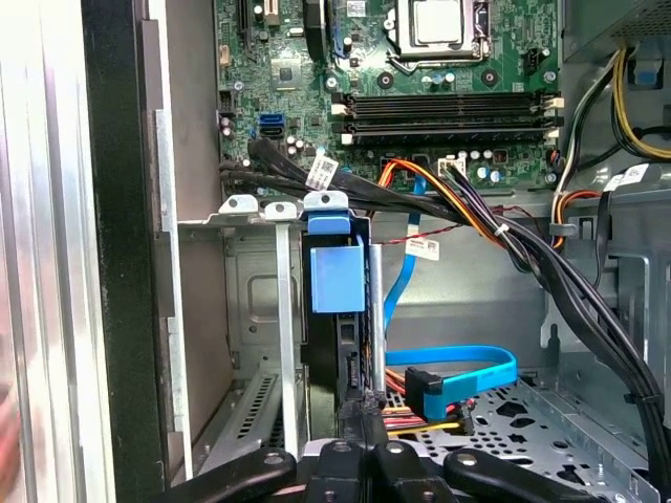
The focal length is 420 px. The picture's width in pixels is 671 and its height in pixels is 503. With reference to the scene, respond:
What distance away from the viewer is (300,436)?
0.175 metres

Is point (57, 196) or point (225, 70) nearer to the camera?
point (225, 70)

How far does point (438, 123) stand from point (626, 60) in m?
0.134

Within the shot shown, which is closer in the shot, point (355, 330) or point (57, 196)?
point (355, 330)

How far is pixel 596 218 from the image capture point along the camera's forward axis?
0.250m

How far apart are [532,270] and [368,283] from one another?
0.121 m

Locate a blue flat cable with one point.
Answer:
(484, 378)

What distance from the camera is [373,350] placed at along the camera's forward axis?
0.177 m

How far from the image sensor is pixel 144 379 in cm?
15.0

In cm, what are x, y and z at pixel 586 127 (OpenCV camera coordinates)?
(18.7, -9.6, 30.4)

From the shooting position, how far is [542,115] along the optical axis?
0.956 ft

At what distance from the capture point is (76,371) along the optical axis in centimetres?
33.1

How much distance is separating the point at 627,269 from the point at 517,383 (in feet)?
0.374

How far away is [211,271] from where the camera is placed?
0.919ft

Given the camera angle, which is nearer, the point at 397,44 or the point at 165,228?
the point at 165,228

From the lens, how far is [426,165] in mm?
263

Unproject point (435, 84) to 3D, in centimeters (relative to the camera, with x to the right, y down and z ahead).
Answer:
(7.2, -12.3, 29.4)

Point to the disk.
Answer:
[351, 350]

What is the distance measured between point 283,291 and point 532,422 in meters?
0.193
